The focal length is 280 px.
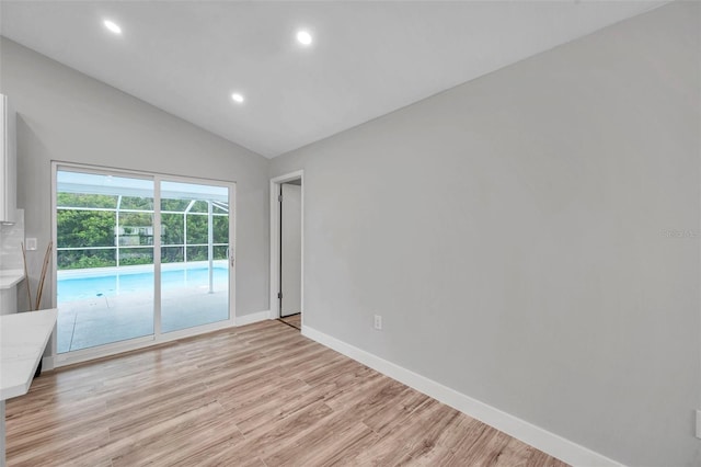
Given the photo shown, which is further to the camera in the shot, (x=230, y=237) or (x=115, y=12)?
(x=230, y=237)

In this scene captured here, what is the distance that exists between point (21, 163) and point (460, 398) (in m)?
4.29

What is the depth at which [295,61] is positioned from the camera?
86.3 inches

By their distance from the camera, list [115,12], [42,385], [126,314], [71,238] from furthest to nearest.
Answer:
[126,314] → [71,238] → [42,385] → [115,12]

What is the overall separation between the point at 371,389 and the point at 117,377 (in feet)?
7.57

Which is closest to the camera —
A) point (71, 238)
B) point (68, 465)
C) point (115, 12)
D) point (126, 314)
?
point (68, 465)

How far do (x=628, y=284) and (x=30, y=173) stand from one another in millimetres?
4652

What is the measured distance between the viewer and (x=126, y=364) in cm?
279

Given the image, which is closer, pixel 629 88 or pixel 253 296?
pixel 629 88

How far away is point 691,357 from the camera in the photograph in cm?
130

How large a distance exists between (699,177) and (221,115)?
3.79 metres

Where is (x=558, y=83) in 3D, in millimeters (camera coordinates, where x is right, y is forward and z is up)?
(1231, 1659, 887)

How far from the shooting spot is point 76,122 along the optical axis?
2797mm

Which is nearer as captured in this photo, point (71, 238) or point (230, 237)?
point (71, 238)

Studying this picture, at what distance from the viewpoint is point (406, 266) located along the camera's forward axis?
247 centimetres

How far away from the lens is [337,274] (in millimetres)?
3139

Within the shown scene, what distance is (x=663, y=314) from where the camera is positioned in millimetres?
1366

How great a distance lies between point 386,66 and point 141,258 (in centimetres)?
334

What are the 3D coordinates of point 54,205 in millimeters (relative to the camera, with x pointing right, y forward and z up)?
(-2918, 2756, 275)

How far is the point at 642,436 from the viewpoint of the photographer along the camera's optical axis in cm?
141

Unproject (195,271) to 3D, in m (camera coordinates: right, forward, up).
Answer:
(-2.10, 3.79, -0.51)

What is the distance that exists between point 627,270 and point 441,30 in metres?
1.69

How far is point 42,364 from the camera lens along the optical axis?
262 centimetres
